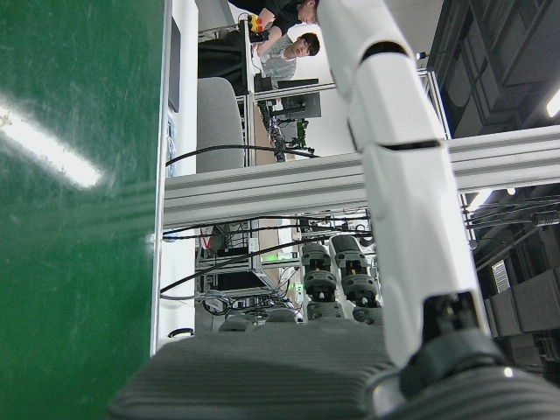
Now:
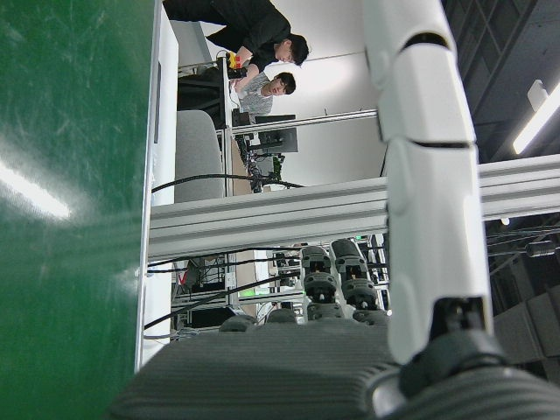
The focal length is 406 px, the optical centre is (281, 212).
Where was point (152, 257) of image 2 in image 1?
[171, 225]
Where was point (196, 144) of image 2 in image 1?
[217, 112]
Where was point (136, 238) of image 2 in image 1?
[152, 208]
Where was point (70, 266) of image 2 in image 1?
[87, 236]
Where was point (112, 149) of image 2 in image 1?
[125, 123]
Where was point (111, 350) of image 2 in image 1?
[129, 312]
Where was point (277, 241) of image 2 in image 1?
[292, 210]
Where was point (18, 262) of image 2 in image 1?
[38, 233]
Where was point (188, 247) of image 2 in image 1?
[205, 215]
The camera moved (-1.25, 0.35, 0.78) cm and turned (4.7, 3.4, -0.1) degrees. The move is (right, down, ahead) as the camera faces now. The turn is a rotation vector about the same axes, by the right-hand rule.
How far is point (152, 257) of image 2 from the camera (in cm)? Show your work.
Match in image 1: (171, 225)
Lens distortion: small
With the camera's turn undone = (171, 225) rotated by (-4.7, -3.4, 0.1) degrees = (144, 259)
Shift in x = 144 - 152 = -8 px, too small to triangulate
Depth by eye ~ 47.9 cm
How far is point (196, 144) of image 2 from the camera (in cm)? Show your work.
Match in image 1: (217, 112)
Lens distortion: small
With the camera's turn undone = (217, 112) rotated by (-4.7, -3.4, 0.1) degrees = (193, 146)
Shift in x = 193 - 196 = -3 px, too small to triangulate
Depth by eye ~ 152.2 cm
